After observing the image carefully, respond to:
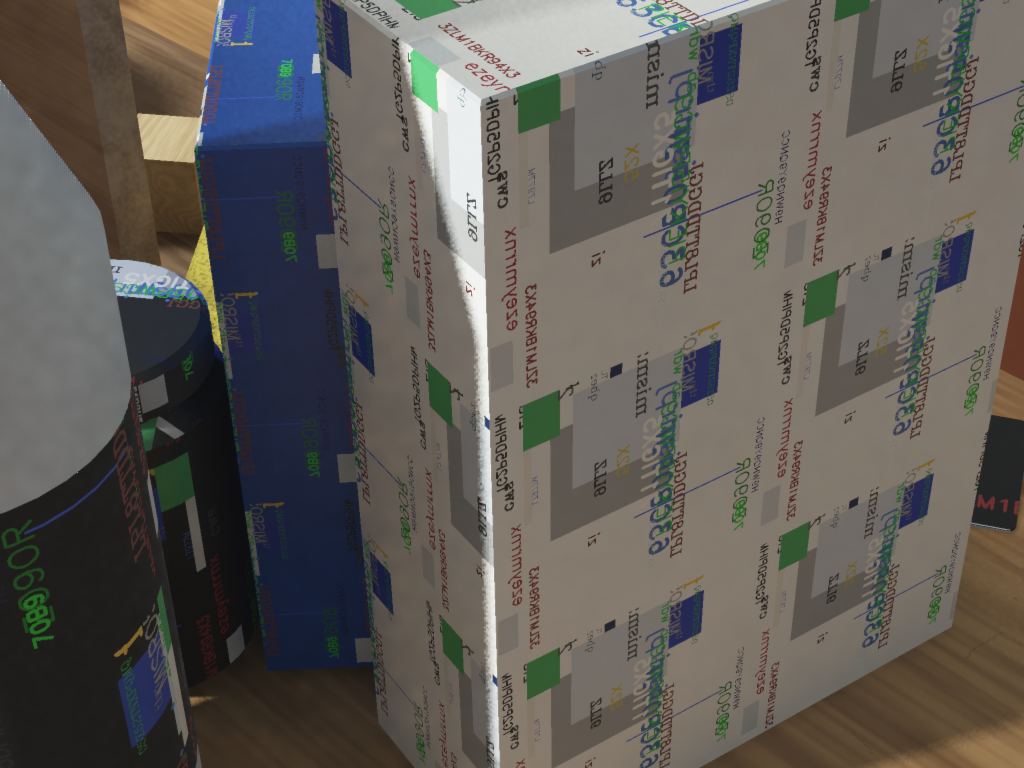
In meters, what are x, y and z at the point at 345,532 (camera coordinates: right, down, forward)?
(-0.043, 0.038, 0.480)

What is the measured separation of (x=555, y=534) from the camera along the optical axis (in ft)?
1.310

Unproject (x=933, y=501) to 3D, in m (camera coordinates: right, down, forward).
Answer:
(0.110, 0.031, 0.482)

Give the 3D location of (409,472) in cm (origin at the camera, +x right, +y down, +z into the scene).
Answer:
(-2.3, 2.0, 41.5)

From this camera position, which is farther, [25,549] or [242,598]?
[242,598]

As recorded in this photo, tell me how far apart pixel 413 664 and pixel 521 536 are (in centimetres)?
7.9

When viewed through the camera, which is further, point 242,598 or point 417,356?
point 242,598

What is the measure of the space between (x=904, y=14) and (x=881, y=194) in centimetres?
4.3

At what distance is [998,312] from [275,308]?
0.175 meters

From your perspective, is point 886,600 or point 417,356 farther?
point 886,600

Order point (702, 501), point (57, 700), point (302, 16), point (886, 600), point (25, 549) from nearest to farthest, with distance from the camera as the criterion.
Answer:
point (25, 549), point (57, 700), point (702, 501), point (302, 16), point (886, 600)

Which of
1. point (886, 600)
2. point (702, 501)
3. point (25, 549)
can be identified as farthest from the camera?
point (886, 600)

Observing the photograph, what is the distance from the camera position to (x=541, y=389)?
37.2 centimetres

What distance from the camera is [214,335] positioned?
1.910ft

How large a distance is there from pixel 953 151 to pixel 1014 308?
1390 millimetres

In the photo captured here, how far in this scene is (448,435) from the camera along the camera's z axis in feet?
1.275

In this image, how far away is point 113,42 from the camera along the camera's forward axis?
1.834ft

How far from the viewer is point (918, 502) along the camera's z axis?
478 millimetres

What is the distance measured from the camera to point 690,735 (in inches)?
18.67

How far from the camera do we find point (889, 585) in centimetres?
49.2

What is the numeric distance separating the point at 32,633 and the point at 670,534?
14.4cm

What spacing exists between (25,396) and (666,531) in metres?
0.154

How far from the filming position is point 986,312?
45.0 cm
